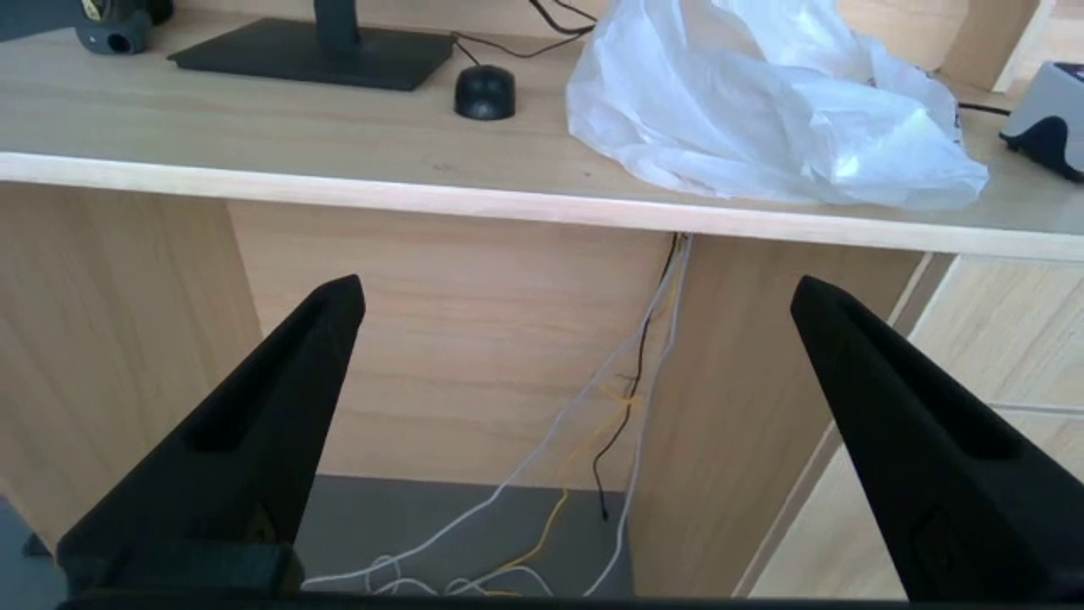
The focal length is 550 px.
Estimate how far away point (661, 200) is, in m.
0.34
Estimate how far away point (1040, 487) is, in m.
0.07
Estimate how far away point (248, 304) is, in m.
0.94
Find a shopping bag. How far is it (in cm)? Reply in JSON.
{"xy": [763, 102], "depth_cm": 29.0}
